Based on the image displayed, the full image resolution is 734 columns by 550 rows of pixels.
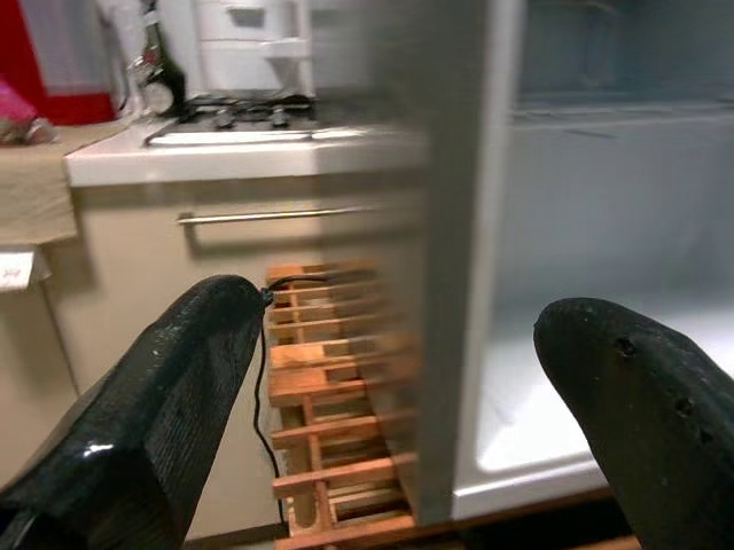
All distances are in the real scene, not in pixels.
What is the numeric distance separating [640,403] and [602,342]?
0.47 inches

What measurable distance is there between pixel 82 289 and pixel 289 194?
30.5 cm

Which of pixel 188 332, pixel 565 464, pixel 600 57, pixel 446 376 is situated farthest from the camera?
pixel 600 57

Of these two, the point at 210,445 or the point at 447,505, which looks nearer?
the point at 210,445

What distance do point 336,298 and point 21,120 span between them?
18.20 inches

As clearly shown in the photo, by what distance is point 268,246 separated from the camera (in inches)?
25.44

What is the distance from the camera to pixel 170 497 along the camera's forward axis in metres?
0.063

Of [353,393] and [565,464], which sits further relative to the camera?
[353,393]

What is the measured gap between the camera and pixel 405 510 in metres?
0.297

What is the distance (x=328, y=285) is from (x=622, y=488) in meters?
0.526

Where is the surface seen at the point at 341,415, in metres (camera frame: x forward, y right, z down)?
(0.390, -0.022, 0.124)

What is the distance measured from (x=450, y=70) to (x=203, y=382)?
15.7cm

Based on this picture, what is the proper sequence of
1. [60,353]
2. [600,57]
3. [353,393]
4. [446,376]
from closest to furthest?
1. [446,376]
2. [353,393]
3. [600,57]
4. [60,353]

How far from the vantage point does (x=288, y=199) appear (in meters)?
0.625

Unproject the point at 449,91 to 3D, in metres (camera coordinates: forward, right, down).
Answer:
(0.185, 0.033, -0.071)

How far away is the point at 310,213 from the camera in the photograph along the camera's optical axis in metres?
0.629

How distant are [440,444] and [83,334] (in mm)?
580

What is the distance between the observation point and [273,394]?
39.5 centimetres

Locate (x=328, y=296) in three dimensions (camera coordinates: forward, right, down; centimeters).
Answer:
(58.6, -4.9, 3.5)

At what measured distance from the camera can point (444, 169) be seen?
0.198m

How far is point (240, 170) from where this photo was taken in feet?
1.932

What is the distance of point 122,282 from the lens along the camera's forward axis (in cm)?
62.5

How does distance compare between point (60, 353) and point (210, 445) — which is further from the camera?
point (60, 353)
